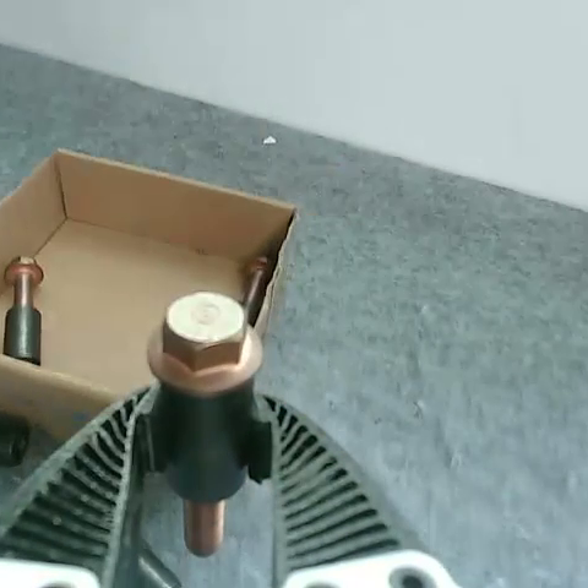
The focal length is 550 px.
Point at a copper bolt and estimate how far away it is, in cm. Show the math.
Location: (22, 275)
Opposite edges: (13, 299), (31, 257)
Size in the image = √((31 − 13)² + (299 − 257)²) = 46 px
Physical size ≈ 2.6 cm
Depth = focal length × physical size / size in the image = 550 × 2.6 / 46 = 31.1 cm
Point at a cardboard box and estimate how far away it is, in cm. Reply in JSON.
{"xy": [125, 239], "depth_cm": 35.9}
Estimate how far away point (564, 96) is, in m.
0.38
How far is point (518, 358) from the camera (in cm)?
31.9
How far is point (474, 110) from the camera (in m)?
0.41
